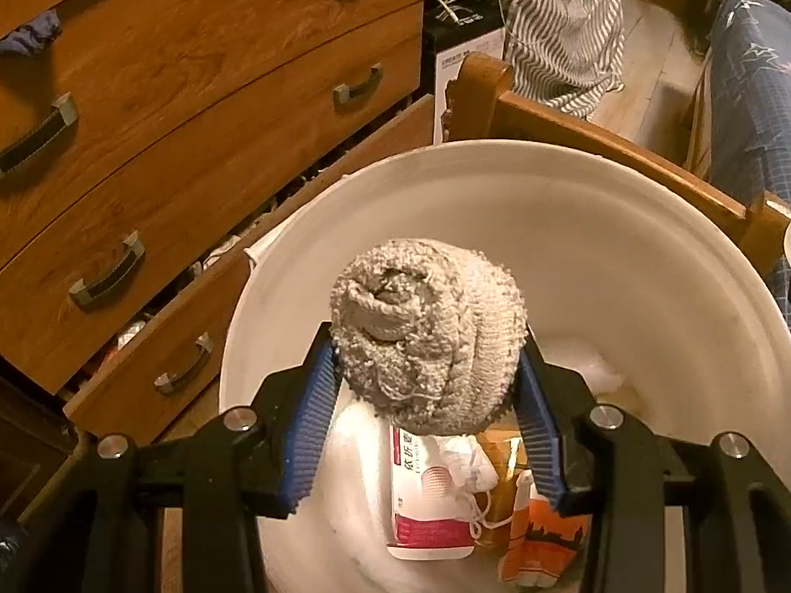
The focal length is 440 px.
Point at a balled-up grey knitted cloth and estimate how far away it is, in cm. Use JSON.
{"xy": [428, 328], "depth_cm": 8.7}
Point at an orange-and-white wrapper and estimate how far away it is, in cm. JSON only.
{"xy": [547, 538], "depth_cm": 20.7}
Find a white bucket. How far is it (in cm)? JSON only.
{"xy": [674, 257], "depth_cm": 19.7}
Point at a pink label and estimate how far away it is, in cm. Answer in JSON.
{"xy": [424, 502], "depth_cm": 23.1}
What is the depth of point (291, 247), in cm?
16.6
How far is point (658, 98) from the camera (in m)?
1.243
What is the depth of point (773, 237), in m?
0.193
